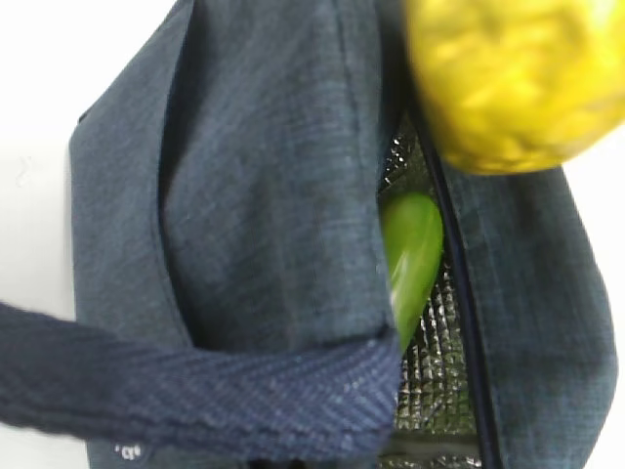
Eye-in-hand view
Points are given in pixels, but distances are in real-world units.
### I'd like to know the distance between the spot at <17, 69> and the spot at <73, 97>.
The straight-line distance between the spot at <17, 69> and the spot at <73, 97> is 1.2 inches.

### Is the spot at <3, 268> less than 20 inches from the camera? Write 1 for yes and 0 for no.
1

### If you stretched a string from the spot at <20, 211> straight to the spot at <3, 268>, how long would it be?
A straight line from the spot at <20, 211> to the spot at <3, 268> would be 1.1 inches long.

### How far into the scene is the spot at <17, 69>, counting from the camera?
Along the camera's viewing axis, the spot at <17, 69> is 10.2 inches out.

